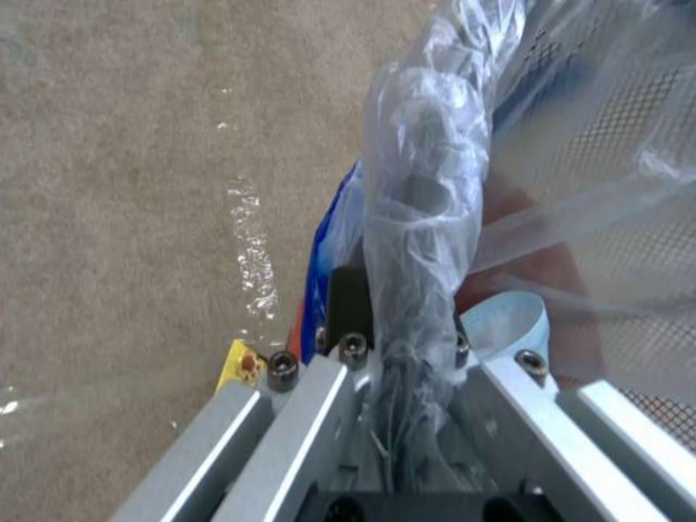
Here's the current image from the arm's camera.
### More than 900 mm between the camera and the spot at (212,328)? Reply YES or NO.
NO.

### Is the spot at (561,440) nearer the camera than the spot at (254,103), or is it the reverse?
spot at (561,440)

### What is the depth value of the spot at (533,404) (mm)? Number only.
75

